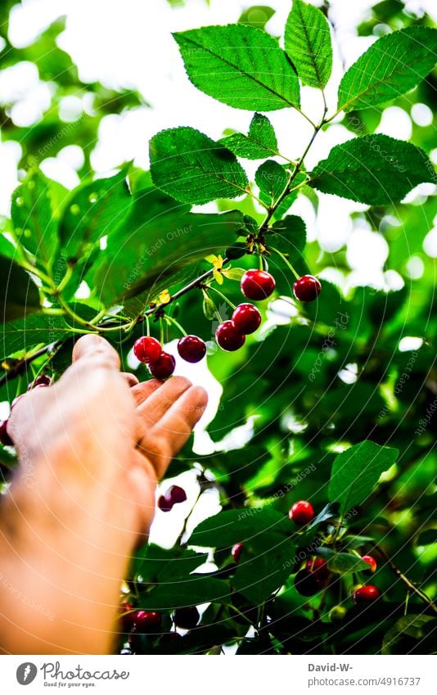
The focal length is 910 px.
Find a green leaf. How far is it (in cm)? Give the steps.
Location: (158, 249)
Edge pixels: (91, 285), (236, 211)
Size in the image = sqrt((236 - 91)^2 + (285 - 211)^2) = 163 px
True size: about 7.5 cm
Depth = focal length * true size / size in the image = 910 * 7.5 / 163 = 41.9 cm
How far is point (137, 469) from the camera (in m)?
0.46
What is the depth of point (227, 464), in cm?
55.8
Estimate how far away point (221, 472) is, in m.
0.56
